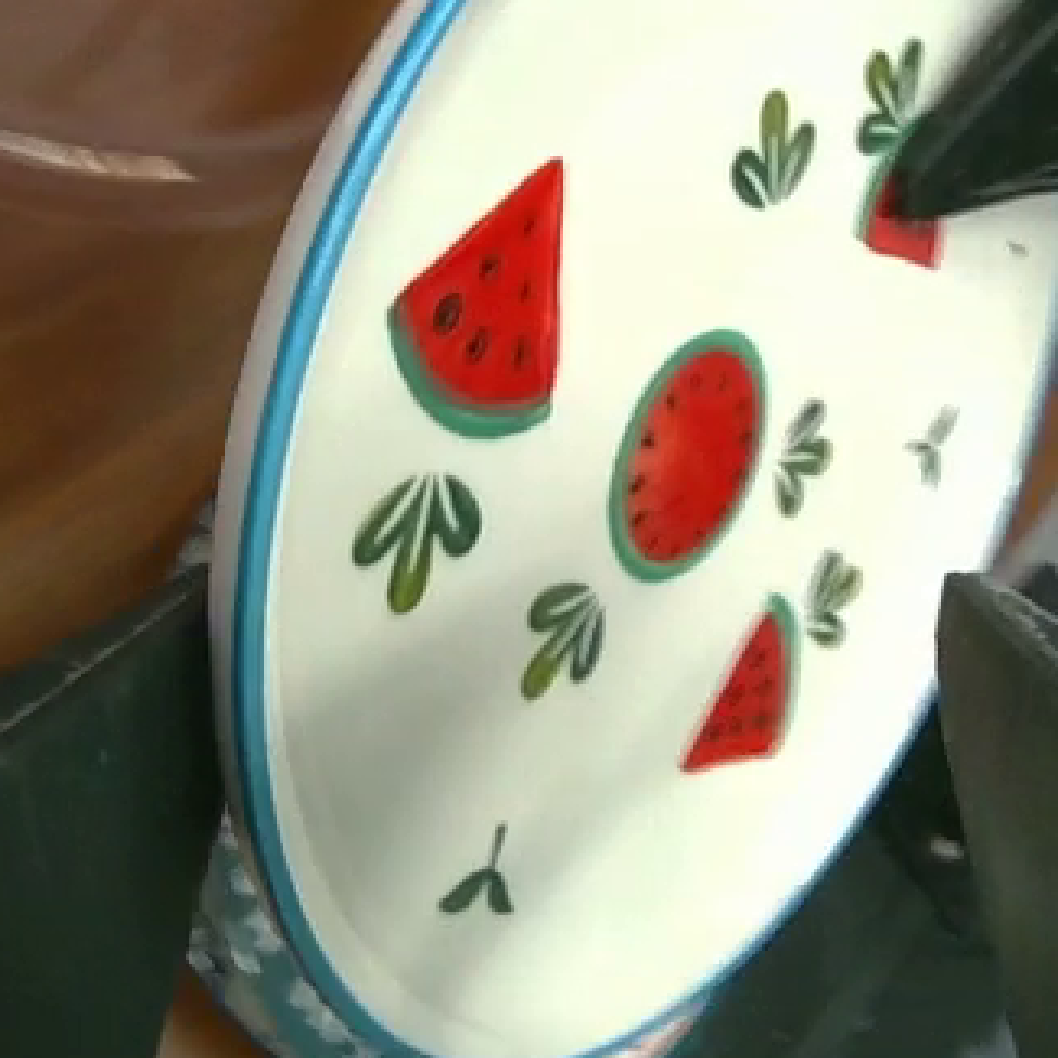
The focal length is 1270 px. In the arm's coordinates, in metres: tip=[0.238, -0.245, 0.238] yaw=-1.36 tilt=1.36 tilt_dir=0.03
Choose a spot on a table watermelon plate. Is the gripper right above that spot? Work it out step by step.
Table watermelon plate: at (629, 434)
Where the gripper would land: (475, 639)
Error right in the image: about 0.024 m
Error up in the image: about 0.035 m
Image right, in the arm's axes = (cos(yaw), sin(yaw)) = (cos(-1.36), sin(-1.36)) = (0.209, -0.978)
Image up, in the arm's axes = (-sin(yaw), cos(yaw)) = (0.978, 0.209)
Move = error right * image right + error up * image up = 0.024 * (0.209, -0.978) + 0.035 * (0.978, 0.209) = (0.039, -0.016) m
Target = tip + move = (0.238, -0.245) + (0.039, -0.016) = (0.277, -0.261) m
Length of the move = sqrt(0.039^2 + (-0.016)^2) = 0.042 m
Lined up (within 0.02 m)? 0.042 >= 0.02, so no
